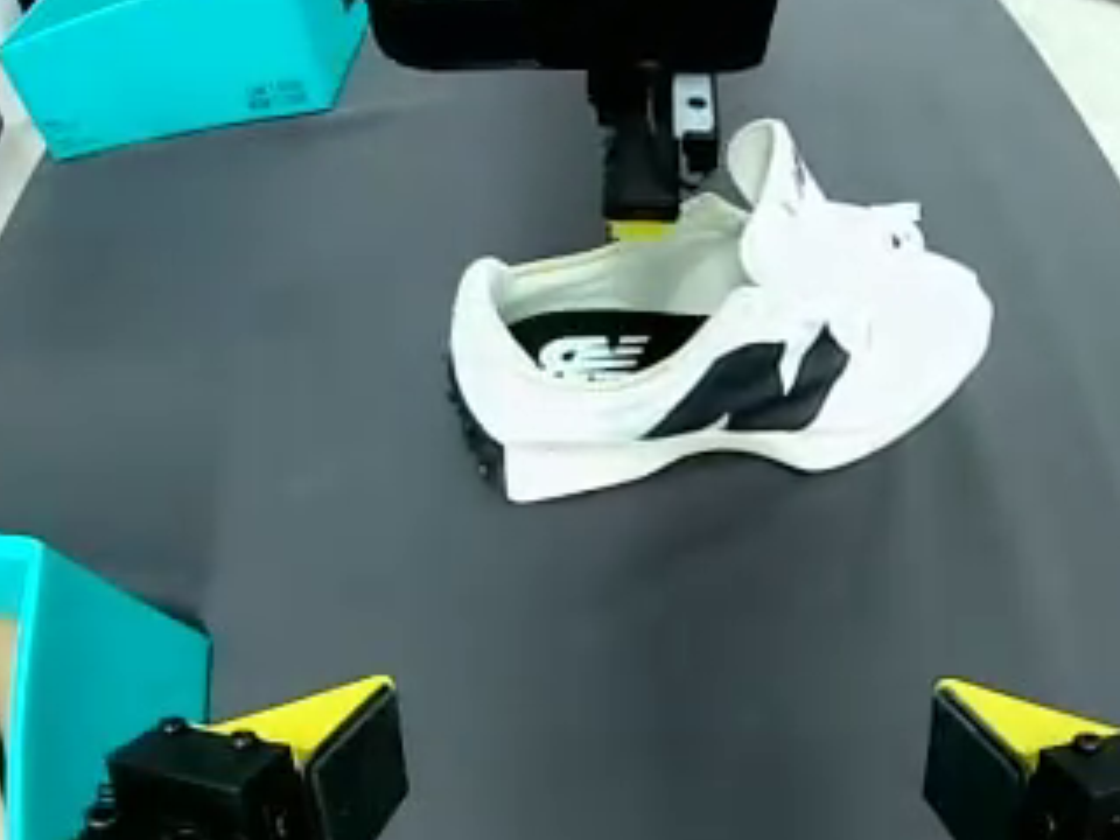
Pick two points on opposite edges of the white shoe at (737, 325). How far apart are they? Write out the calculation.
Physical size ≈ 25.1 cm
Edges: (477, 456), (918, 235)
Size in pixels = √((918 - 477)² + (456 - 235)²) = 493 px
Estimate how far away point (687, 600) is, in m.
0.35
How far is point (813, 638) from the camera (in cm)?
34.1
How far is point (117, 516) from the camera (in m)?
0.33
